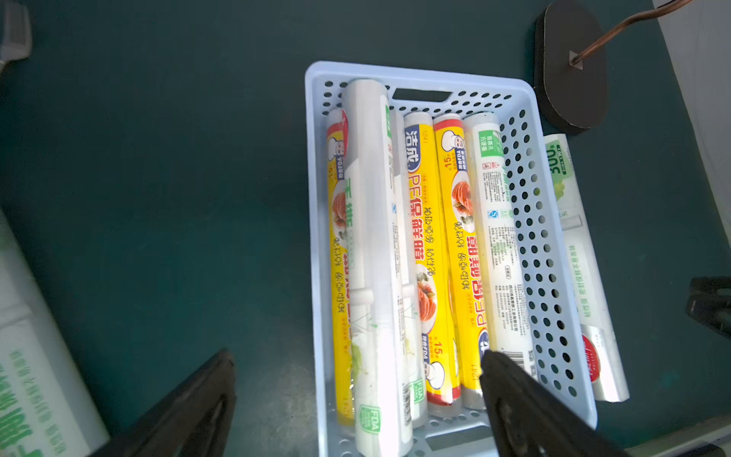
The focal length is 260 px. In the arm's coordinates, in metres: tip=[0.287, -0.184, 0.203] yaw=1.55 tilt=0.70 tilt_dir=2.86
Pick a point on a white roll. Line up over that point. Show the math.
White roll: at (382, 395)
Spot straight below the gripper: (328, 313)
Gap right in the picture ≈ 0.038 m
Gap up in the picture ≈ -0.051 m
Picture right, in the arm's axes = (cos(yaw), sin(yaw)) = (cos(1.55), sin(1.55)) = (0.021, 1.000)
Picture up, in the arm's axes = (-sin(yaw), cos(yaw)) = (-1.000, 0.021)
Move = gap right × picture right + gap up × picture up = 0.038 × (0.021, 1.000) + (-0.051) × (-1.000, 0.021) = (0.052, 0.037) m
Target = tip + move = (0.287, -0.184) + (0.052, 0.037) = (0.339, -0.147) m
Length of the move = √(0.052² + 0.037²) = 0.064 m
Lined up before the move (within 0.02 m)? 0.064 ≥ 0.02, so no
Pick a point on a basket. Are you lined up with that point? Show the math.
Basket: at (468, 94)
Spot straight below the gripper: (328, 313)
Gap right in the picture ≈ 0.146 m
Gap up in the picture ≈ 0.219 m
Picture right, in the arm's axes = (cos(yaw), sin(yaw)) = (cos(1.55), sin(1.55)) = (0.021, 1.000)
Picture up, in the arm's axes = (-sin(yaw), cos(yaw)) = (-1.000, 0.021)
Move = gap right × picture right + gap up × picture up = 0.146 × (0.021, 1.000) + 0.219 × (-1.000, 0.021) = (-0.216, 0.151) m
Target = tip + move = (0.287, -0.184) + (-0.216, 0.151) = (0.071, -0.033) m
Length of the move = √((-0.216)² + 0.151²) = 0.264 m
Lined up (within 0.02 m)? 0.264 ≥ 0.02, so no
